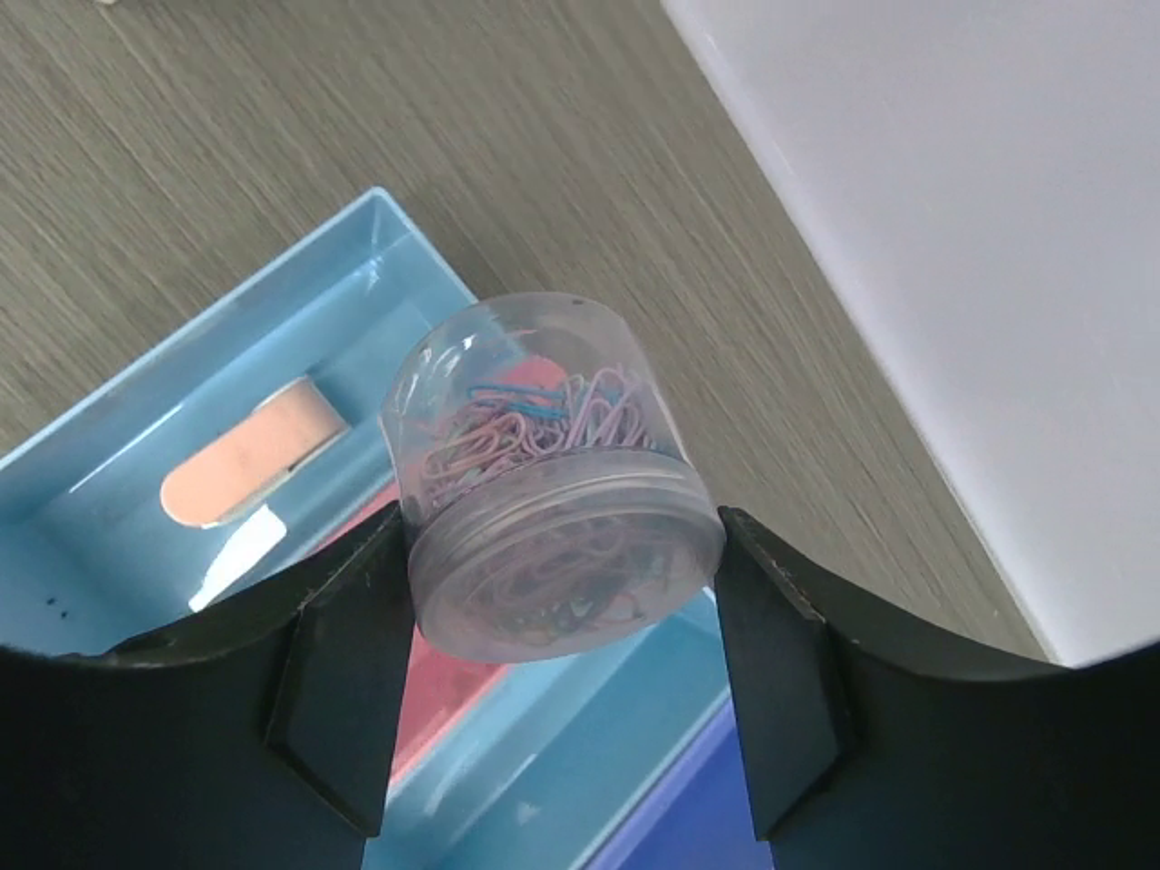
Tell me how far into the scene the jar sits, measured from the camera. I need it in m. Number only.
0.113
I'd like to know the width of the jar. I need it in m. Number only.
0.053
